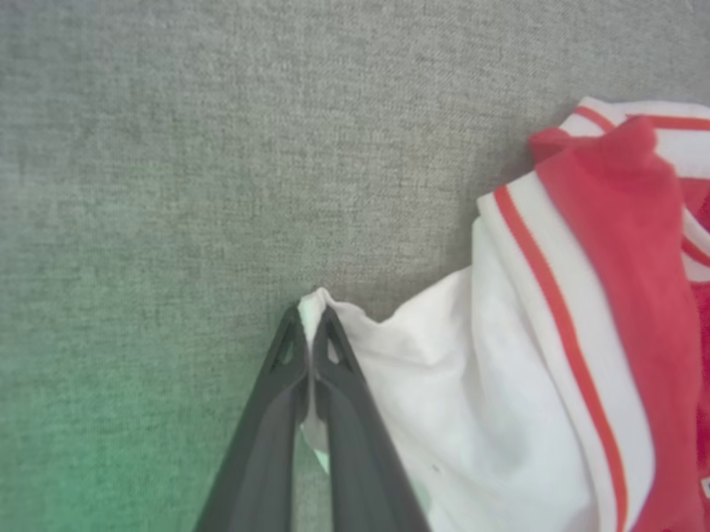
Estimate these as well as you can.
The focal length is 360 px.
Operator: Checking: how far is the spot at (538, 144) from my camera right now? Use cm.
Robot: 11.2 centimeters.
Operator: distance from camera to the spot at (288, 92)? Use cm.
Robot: 9.1 centimeters.
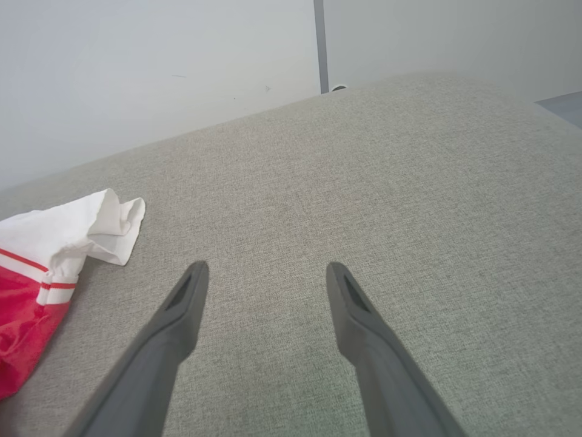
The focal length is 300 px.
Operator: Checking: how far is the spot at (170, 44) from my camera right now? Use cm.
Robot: 47.2 centimeters.
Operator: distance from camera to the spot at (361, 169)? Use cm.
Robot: 26.9 centimeters.
